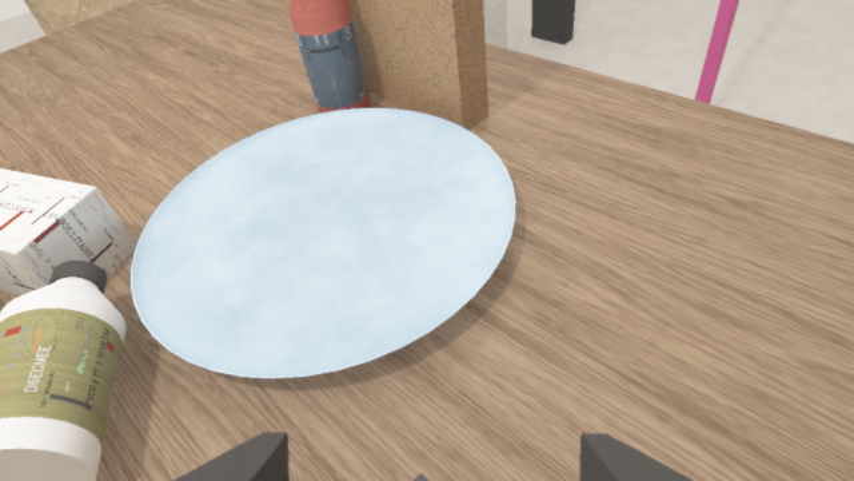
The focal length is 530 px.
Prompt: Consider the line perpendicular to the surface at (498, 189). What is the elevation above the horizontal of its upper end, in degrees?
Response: 63 deg

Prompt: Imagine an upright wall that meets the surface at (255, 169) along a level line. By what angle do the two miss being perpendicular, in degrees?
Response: 17 deg

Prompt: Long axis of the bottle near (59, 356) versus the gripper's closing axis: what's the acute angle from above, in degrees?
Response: 75 deg

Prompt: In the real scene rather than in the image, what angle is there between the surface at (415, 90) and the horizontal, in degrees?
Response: 90 deg

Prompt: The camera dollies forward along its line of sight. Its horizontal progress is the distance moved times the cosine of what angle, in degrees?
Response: 44 deg

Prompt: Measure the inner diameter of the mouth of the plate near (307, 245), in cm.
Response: 27 centimetres

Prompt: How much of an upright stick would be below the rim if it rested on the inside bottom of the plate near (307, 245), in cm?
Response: 2 centimetres

